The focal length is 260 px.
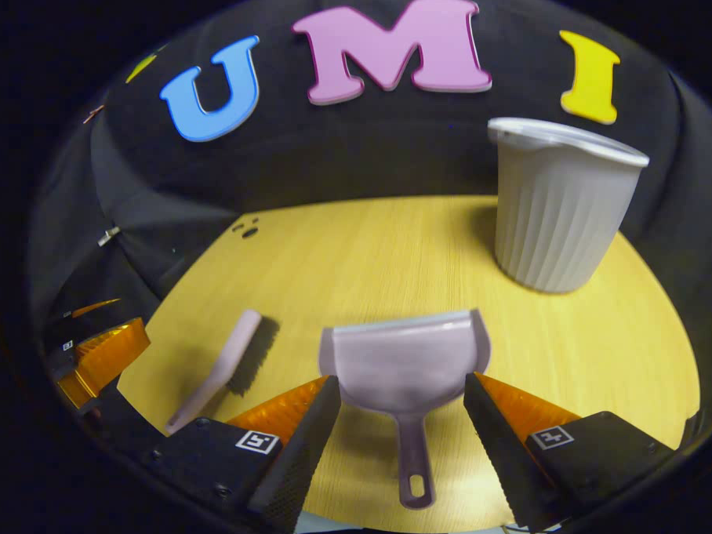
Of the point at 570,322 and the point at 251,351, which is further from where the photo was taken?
the point at 251,351

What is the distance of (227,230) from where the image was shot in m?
0.775

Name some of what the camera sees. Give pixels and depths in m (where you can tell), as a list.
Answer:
- desk (382, 252): 0.516 m
- bin (557, 217)

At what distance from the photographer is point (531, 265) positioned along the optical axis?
0.293m

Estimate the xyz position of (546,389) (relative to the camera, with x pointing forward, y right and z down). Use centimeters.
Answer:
(21.5, 23.6, 18.0)

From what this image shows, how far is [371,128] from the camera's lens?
418 millimetres

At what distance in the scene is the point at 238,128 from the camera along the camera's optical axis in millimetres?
444

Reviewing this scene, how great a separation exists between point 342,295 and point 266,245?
0.323 meters

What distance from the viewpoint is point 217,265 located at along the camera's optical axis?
631 mm

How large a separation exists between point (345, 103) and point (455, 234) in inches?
15.40

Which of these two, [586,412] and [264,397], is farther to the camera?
[264,397]

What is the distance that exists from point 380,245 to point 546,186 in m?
0.368

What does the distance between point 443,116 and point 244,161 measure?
18.19 inches

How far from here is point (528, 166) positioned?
0.682ft

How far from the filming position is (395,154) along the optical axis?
456 millimetres

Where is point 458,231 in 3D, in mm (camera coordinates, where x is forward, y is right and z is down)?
(522, 226, -92)

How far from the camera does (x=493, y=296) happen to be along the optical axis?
36.1cm
